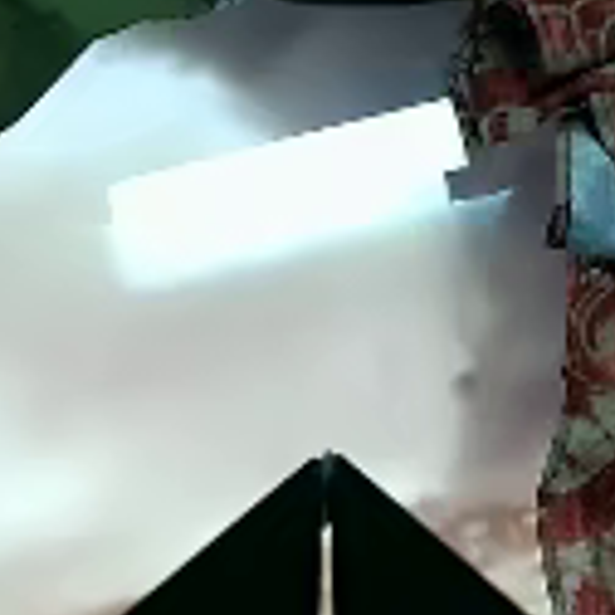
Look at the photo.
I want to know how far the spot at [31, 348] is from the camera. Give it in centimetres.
47.1 cm
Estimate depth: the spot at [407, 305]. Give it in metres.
0.494 m
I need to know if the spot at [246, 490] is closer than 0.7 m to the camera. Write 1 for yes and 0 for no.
1
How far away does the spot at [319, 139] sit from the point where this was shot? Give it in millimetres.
509 mm
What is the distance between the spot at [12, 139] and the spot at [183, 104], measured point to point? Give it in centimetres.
7.3 cm
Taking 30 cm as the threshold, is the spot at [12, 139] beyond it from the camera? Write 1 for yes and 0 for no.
1
